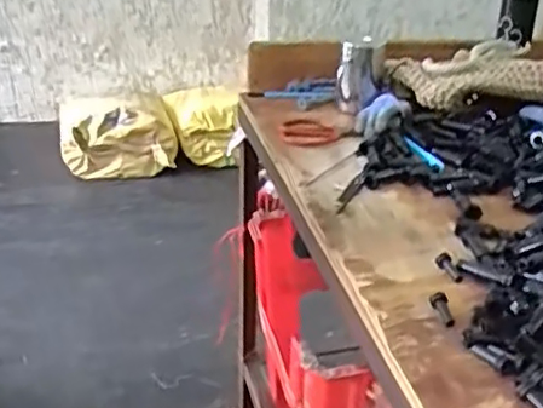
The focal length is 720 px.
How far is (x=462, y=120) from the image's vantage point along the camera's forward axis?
1067 mm

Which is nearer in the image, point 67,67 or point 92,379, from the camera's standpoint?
point 92,379

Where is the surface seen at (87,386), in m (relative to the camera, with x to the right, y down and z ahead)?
(-0.413, 0.411, 1.653)

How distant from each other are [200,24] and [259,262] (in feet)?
5.491

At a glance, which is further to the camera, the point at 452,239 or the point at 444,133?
the point at 444,133

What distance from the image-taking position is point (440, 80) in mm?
1041

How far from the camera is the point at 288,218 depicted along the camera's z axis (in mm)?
1241

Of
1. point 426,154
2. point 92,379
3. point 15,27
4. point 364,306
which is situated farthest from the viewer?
point 15,27

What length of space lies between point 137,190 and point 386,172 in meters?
1.593

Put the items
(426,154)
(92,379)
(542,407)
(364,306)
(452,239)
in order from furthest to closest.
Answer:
1. (92,379)
2. (426,154)
3. (452,239)
4. (364,306)
5. (542,407)

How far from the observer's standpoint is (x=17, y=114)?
2664 mm

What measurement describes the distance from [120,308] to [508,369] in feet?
4.469

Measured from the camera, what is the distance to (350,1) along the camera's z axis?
2741mm

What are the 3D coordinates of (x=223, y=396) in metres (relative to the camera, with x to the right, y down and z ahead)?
(-0.105, 0.420, 1.586)

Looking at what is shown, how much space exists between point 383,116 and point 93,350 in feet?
3.359

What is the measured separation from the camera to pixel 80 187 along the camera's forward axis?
92.93 inches

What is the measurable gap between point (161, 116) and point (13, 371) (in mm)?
992

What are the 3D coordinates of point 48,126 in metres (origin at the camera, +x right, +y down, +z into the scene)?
(-0.823, -0.288, 2.708)

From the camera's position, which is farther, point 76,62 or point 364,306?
point 76,62

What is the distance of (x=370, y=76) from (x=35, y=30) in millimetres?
1734

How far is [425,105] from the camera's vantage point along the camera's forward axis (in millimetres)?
1091

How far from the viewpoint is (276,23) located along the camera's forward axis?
270.7cm

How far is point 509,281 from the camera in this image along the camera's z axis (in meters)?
0.724
